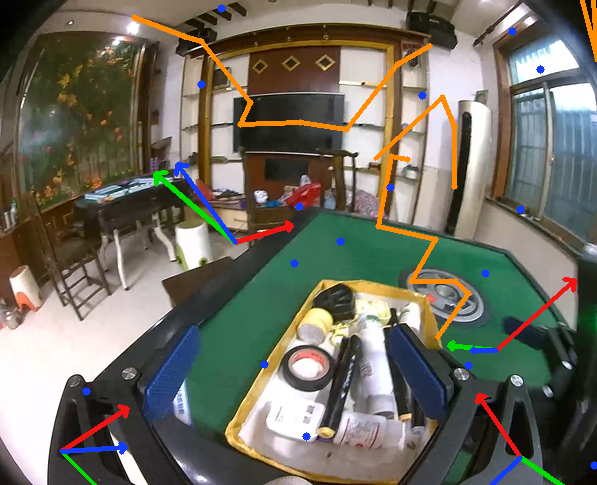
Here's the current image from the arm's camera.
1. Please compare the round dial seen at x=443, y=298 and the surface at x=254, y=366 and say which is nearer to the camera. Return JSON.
{"answer": "surface at x=254, y=366"}
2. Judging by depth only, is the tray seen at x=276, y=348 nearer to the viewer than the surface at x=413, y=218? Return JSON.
{"answer": true}
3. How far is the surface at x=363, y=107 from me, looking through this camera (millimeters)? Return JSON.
{"answer_mm": 1888}
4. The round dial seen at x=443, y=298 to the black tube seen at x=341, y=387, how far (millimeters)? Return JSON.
{"answer_mm": 301}
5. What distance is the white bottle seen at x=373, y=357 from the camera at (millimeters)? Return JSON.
{"answer_mm": 230}
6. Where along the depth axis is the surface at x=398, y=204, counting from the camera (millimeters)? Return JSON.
{"answer_mm": 2171}
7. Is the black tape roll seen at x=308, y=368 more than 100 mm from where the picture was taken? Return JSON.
{"answer": true}
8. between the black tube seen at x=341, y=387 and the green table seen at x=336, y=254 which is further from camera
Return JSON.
{"answer": "green table"}
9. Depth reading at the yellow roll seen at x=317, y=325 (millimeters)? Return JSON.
{"answer_mm": 272}
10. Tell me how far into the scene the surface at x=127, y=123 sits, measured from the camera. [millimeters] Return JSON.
{"answer_mm": 2006}
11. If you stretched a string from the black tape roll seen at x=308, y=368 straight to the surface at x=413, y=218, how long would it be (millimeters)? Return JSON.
{"answer_mm": 2303}
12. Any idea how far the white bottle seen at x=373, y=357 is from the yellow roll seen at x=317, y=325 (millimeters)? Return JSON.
{"answer_mm": 80}
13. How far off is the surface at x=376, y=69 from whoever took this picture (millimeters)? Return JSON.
{"answer_mm": 1650}
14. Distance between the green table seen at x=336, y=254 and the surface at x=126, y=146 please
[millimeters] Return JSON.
{"answer_mm": 3166}
